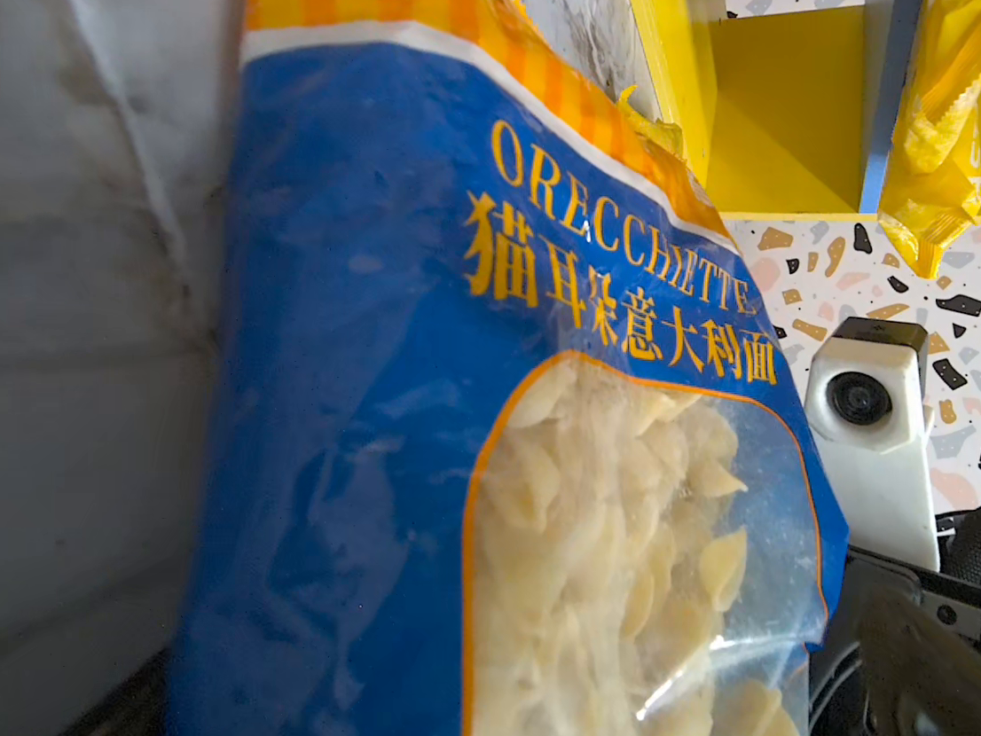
the Orecchiette bag @ (443, 189) offset above or below gripper aim (wrist camera) (millimetres; use signs: + is down): -59
the Orecchiette bag @ (443, 189) lateral offset (millimetres; positive means left): +18
tool tip to the Orecchiette bag @ (443, 189) along axis (millimetres): 30
